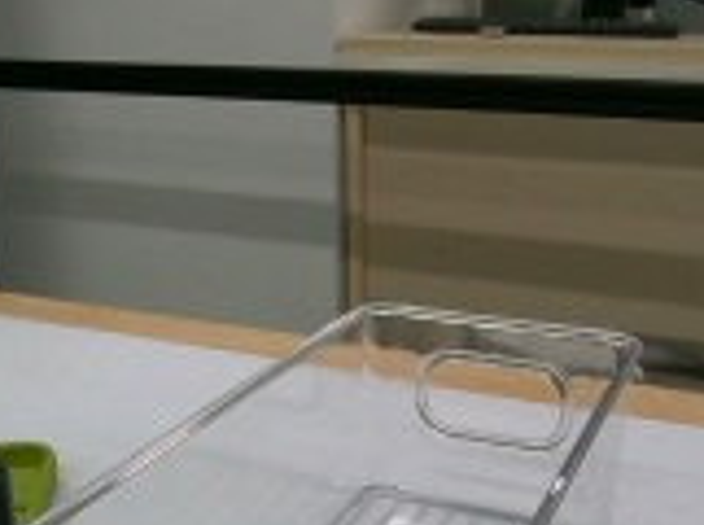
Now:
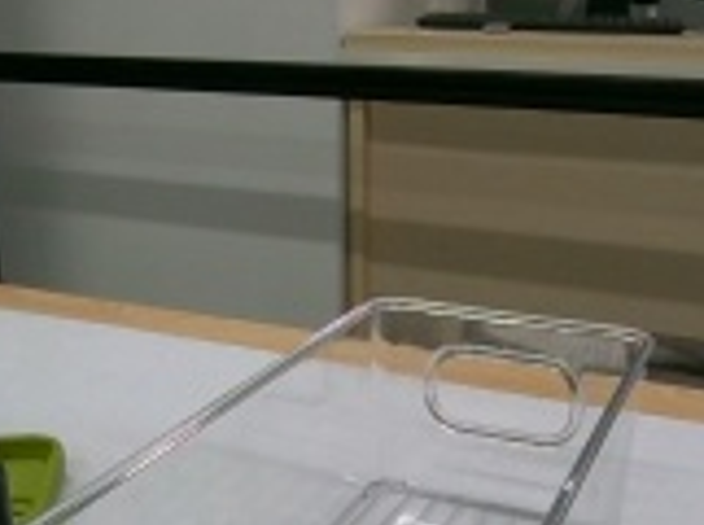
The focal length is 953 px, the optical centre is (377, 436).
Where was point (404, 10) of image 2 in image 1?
[400, 15]
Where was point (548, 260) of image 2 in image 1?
[545, 263]
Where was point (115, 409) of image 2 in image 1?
[109, 415]
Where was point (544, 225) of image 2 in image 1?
[540, 228]
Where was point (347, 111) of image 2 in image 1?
[344, 116]
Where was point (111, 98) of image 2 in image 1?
[108, 104]
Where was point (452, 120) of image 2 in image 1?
[448, 124]
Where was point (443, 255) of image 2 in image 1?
[440, 259]
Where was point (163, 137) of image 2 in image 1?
[160, 143]
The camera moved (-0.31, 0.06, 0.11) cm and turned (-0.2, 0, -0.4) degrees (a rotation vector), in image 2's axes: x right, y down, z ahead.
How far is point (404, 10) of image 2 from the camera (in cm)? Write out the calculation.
Same point in image 1: (400, 15)
Lens distortion: small
With the camera's turn undone = (400, 15) rotated by (0.2, 0, 0.4) degrees = (403, 11)
Shift in x = 403 - 404 = -1 px, too small to triangulate
Depth ≈ 166.9 cm
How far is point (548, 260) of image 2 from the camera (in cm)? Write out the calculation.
Same point in image 1: (545, 263)
Lens distortion: small
With the camera's turn undone = (545, 263) rotated by (0.2, 0, 0.4) degrees = (546, 261)
Shift in x = 546 - 548 = -2 px, too small to triangulate
Depth ≈ 149.3 cm
